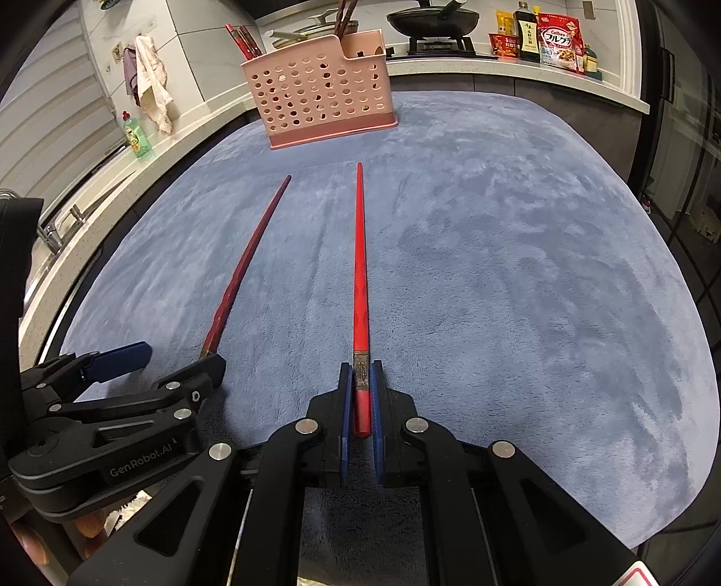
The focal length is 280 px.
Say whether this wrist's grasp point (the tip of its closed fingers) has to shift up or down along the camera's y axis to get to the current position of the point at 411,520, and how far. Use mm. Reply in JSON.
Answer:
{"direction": "down", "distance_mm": 50}

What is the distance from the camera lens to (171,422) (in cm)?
7.6

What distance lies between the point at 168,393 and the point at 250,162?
349 millimetres

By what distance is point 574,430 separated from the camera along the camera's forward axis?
8.9 cm

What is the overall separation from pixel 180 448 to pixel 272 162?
13.26 inches

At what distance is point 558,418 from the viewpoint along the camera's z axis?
0.10 m

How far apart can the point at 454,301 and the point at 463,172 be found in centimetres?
14.2

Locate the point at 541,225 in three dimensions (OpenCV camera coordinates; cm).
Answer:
(12.7, -5.5, 16.4)

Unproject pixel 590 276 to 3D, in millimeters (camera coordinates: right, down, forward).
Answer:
(143, -17, 132)

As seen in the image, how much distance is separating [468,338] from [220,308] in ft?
0.49

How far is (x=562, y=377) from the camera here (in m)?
0.10

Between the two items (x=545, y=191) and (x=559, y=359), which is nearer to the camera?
(x=559, y=359)

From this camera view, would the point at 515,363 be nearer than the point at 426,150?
Yes

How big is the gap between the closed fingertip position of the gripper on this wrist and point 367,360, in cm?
1.0

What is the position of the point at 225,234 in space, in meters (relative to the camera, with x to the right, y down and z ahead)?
(-0.125, -0.063, 0.229)

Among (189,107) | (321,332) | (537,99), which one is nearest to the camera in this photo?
(321,332)

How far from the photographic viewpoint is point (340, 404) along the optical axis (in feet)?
0.29

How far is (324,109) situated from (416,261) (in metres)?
0.27

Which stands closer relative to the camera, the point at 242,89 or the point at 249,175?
the point at 249,175

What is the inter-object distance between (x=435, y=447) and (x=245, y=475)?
0.170 ft

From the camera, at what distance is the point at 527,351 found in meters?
0.12

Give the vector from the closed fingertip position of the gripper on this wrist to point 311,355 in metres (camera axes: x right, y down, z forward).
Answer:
(-0.027, -0.010, 0.011)

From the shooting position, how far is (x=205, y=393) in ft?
0.39

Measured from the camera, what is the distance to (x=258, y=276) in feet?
0.60

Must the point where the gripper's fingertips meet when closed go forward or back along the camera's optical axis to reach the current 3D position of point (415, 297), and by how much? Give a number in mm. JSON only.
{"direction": "forward", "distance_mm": 20}

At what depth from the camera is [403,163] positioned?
243 millimetres

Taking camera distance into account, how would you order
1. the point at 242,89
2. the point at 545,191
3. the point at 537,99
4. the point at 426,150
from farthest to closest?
the point at 242,89 > the point at 537,99 > the point at 426,150 > the point at 545,191
